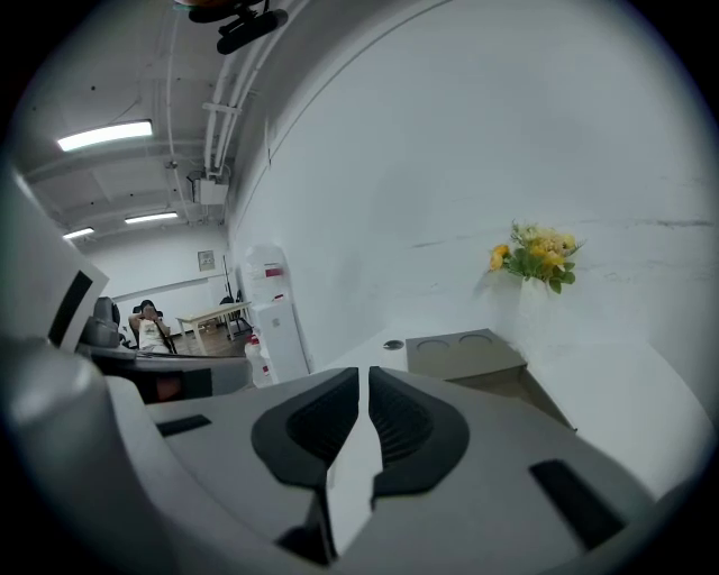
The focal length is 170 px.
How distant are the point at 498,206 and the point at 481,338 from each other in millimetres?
330

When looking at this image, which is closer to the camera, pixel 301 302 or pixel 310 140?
pixel 310 140

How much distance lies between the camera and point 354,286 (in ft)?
2.464

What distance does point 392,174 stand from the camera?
20.09 inches

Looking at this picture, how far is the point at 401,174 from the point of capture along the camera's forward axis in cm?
48.9

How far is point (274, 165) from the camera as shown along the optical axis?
116.3cm

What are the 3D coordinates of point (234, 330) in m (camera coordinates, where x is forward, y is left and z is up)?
(3.002, 2.657, -0.867)

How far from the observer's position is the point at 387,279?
24.42 inches

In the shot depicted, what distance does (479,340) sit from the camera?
1.159 ft

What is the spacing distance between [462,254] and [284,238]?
46.89 inches

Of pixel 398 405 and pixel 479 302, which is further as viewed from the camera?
pixel 479 302

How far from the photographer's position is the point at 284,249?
4.030 ft

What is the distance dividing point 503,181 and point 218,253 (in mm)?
5950

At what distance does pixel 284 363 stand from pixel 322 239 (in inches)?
40.02

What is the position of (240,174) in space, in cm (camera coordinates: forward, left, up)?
(214.9, 200.4, 189.2)

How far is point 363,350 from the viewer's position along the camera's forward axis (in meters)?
0.518

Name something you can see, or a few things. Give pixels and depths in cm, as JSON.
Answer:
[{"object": "container", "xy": [465, 350], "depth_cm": 32.9}]
